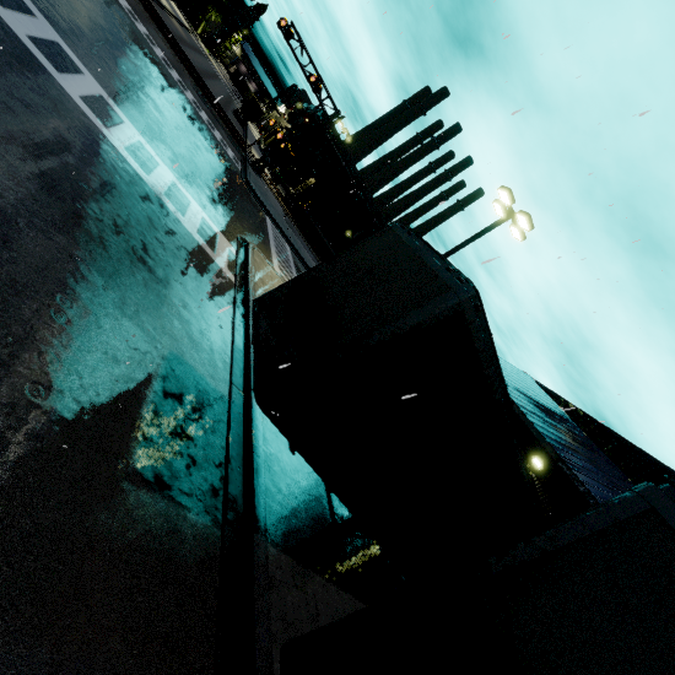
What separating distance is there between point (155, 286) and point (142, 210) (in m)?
2.69

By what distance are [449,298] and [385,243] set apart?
199 cm

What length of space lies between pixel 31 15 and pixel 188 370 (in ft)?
33.9

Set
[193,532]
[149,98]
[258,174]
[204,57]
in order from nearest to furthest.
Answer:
[193,532] → [149,98] → [258,174] → [204,57]

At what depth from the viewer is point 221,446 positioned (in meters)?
6.85

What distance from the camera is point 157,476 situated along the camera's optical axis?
515cm

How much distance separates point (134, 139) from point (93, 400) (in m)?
9.88

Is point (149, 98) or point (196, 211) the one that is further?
point (149, 98)

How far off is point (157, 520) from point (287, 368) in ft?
7.93

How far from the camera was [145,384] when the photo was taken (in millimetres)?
5924

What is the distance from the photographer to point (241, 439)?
742 centimetres

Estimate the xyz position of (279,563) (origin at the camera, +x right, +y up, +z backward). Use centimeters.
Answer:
(-90, -345, -602)

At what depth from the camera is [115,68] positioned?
13.9 meters

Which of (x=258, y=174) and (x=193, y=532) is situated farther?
(x=258, y=174)

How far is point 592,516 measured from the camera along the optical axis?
2.58m

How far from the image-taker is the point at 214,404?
739cm

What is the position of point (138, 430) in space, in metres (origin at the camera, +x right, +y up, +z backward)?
(-2.70, -1.25, -5.28)

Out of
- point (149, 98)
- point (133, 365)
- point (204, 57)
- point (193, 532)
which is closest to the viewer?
point (193, 532)

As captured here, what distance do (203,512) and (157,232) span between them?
6.72 metres

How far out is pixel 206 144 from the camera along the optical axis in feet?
71.7

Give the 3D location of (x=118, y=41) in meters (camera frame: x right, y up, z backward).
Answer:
(-9.41, 12.68, -16.52)

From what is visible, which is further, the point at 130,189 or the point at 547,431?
the point at 547,431

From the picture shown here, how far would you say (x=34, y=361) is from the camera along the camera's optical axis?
14.5 feet
